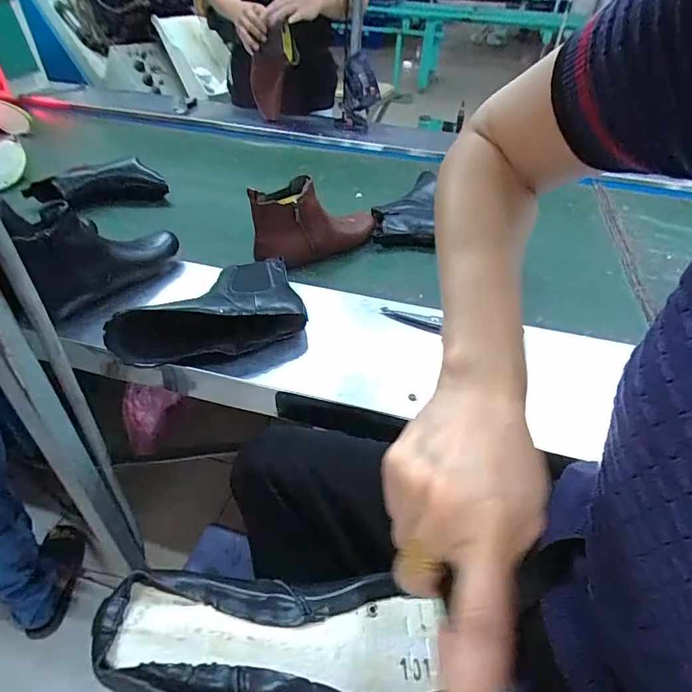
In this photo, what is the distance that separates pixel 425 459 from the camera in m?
0.21

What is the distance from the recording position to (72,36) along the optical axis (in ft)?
5.87

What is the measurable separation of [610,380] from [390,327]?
34.2cm

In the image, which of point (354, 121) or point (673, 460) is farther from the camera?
point (354, 121)

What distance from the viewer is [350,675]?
233mm

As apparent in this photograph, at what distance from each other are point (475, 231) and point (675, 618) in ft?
0.74

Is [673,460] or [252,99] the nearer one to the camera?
[673,460]

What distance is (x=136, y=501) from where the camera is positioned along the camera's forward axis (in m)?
1.25

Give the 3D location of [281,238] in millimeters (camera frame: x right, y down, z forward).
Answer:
(-111, -186, 770)

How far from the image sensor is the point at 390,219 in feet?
2.96

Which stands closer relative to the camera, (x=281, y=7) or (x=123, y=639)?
(x=123, y=639)

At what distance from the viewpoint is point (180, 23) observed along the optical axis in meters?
1.80

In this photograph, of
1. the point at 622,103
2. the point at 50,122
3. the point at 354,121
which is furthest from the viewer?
the point at 50,122

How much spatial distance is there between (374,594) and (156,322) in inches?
16.42

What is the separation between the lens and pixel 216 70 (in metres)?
1.79

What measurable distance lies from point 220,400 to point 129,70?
5.921ft

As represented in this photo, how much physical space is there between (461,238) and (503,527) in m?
0.19

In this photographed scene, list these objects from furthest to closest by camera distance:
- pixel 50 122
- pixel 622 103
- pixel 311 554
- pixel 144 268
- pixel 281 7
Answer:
1. pixel 50 122
2. pixel 281 7
3. pixel 144 268
4. pixel 311 554
5. pixel 622 103

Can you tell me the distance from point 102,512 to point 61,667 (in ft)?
2.24

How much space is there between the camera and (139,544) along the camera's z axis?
0.70 meters

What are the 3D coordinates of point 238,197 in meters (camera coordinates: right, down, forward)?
(-0.248, -0.344, 1.027)

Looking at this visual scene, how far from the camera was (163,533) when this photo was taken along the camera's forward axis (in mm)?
1208

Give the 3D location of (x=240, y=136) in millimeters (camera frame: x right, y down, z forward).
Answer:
(-322, -638, 1350)
